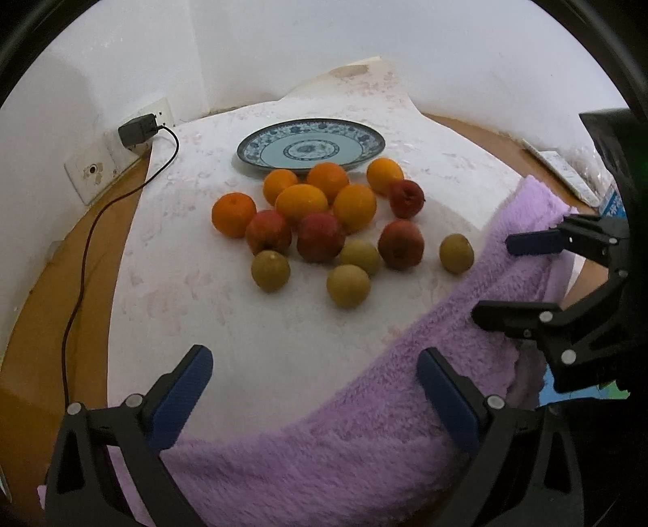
Along the viewing direction, how far away is point (219,267) in cm? Just the number. 17.1
Please report how much more distance separates the camera from point (299,267) than from point (461,411). [cm] Just the number. 10.4
Check the photo: how much farther is point (258,342) than point (359,462) in cm? Just the number. 6.0
